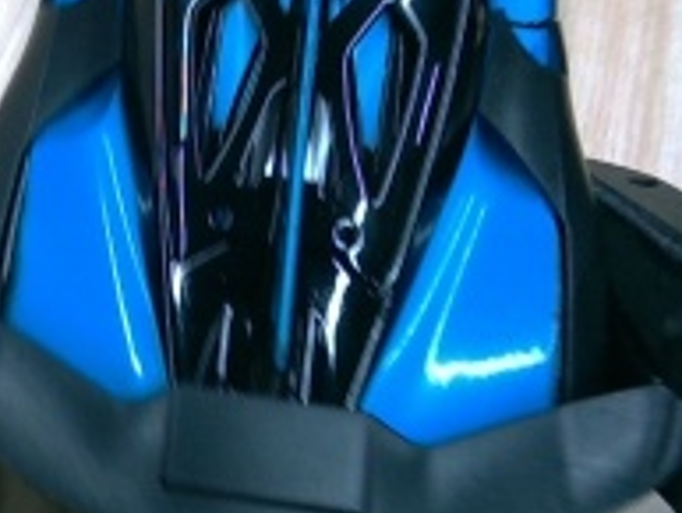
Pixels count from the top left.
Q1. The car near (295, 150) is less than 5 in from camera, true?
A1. yes

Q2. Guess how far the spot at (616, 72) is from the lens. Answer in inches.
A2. 5.1 in

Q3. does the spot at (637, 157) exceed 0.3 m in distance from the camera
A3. no

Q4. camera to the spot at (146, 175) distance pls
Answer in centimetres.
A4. 7.7 cm

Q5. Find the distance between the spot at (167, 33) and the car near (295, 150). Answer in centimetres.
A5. 1.9 cm

